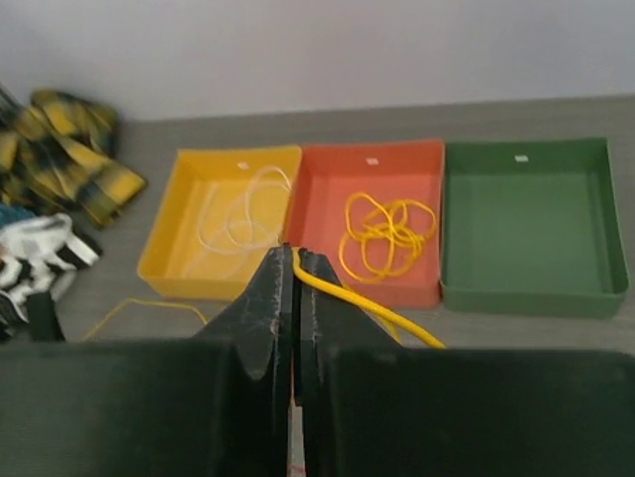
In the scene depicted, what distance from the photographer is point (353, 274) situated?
0.68m

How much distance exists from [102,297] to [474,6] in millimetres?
612

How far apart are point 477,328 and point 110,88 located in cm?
66.9

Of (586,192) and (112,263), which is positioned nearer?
(586,192)

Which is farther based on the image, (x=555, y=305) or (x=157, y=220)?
(x=157, y=220)

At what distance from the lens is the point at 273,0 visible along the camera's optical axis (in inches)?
27.07

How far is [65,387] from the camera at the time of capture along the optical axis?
0.109ft

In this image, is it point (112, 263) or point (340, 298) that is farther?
point (112, 263)

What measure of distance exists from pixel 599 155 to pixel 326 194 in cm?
33.8

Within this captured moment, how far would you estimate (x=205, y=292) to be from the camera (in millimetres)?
694

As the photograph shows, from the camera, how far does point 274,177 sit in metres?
0.78

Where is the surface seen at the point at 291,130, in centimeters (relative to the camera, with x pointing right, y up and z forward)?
(-4.0, 16.6, 83.9)

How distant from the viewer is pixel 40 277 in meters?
0.75

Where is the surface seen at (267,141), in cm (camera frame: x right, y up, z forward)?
(-7.7, 14.8, 83.7)

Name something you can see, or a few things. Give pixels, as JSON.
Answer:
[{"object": "yellow cable", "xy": [369, 305]}]

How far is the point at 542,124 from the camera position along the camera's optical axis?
73.4cm

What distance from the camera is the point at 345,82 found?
79.0 centimetres

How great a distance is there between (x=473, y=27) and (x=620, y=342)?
0.40 m
